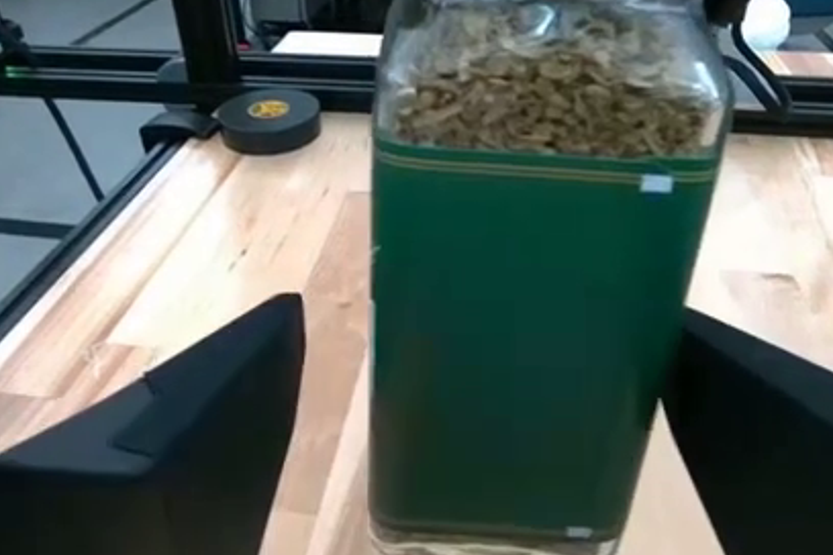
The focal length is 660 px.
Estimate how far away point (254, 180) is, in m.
0.459
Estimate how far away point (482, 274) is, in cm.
8.4
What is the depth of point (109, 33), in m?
3.190
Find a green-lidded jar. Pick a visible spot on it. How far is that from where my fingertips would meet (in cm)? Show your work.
Where the fingertips would meet: pixel (482, 327), depth ≈ 10.9 cm
Green-lidded jar: pixel (554, 105), depth ≈ 7.5 cm
Forward = object depth − fingertip depth = 7.5 − 10.9 = -3.4 cm
Right of the fingertips ≈ 0.5 cm
Down from the fingertips ≈ -3.1 cm
Straight-line distance = √(forward² + right² + down²) = √((-3.4)² + 0.5² + (-3.1)²) = 4.6 cm
